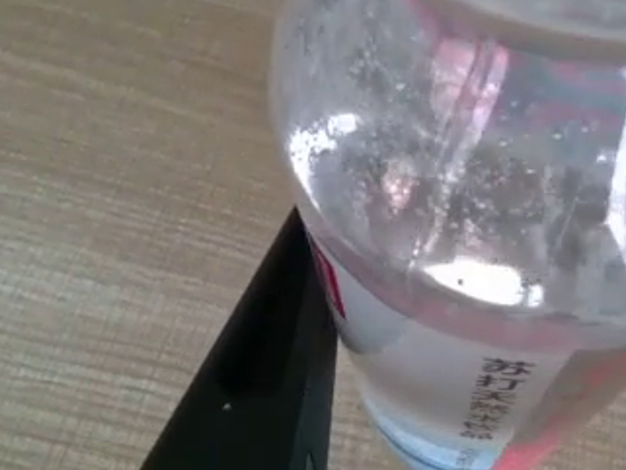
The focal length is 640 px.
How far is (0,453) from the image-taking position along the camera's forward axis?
0.670ft

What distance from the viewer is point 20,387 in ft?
0.70

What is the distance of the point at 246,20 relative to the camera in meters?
0.28

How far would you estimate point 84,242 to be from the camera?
233 millimetres

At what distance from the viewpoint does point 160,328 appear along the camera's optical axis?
221 millimetres

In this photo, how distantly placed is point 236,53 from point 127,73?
0.138 ft

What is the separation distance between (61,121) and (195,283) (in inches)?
3.20

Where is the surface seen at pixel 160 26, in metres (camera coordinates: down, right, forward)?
(-0.085, -0.060, 0.273)

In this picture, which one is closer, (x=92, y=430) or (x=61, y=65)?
(x=92, y=430)

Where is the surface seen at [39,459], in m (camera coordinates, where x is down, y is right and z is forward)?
(0.066, -0.078, 0.204)

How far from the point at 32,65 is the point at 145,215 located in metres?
0.08

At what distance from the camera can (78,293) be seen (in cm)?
22.5

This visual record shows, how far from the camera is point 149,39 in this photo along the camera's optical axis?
0.883 ft

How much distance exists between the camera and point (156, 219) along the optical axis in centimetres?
23.7

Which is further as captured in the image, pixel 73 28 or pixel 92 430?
pixel 73 28

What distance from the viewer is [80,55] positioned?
26.4 centimetres

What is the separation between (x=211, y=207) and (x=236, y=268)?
0.03 metres

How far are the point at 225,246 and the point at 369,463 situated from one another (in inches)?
3.51

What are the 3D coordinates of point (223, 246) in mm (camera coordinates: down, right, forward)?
(4, -30, 233)
